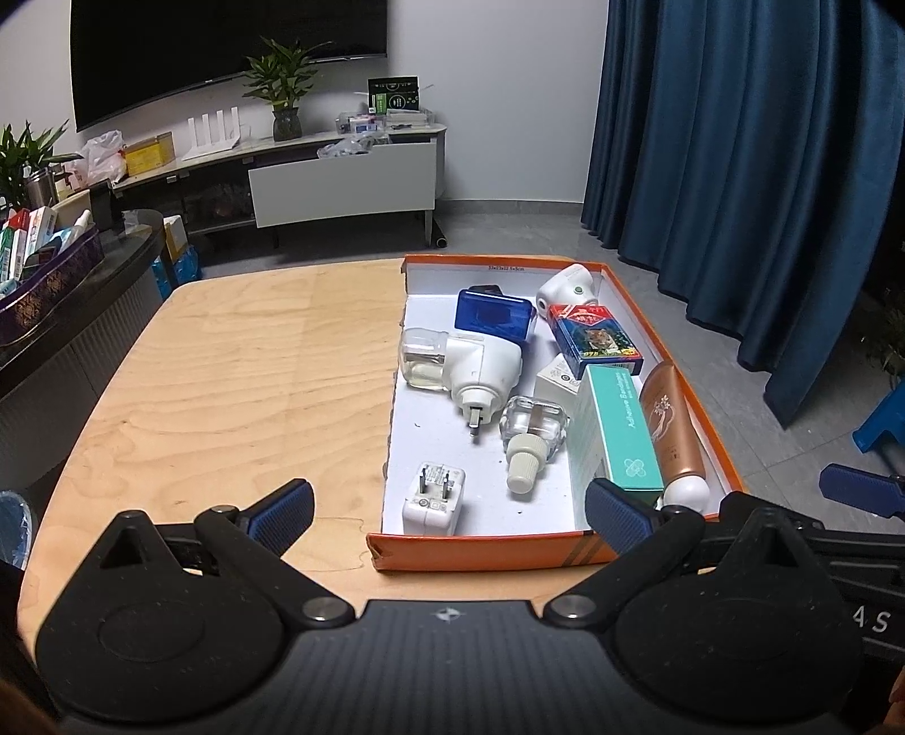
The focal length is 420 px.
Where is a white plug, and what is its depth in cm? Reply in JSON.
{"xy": [432, 498], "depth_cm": 22.5}
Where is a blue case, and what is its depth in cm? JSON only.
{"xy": [495, 316], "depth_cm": 32.8}
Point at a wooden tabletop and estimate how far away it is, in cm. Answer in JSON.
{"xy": [244, 368], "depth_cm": 37.6}
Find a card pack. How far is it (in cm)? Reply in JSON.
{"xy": [594, 338], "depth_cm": 34.2}
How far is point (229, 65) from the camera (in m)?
1.099
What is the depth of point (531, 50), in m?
1.316
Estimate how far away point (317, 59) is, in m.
1.188
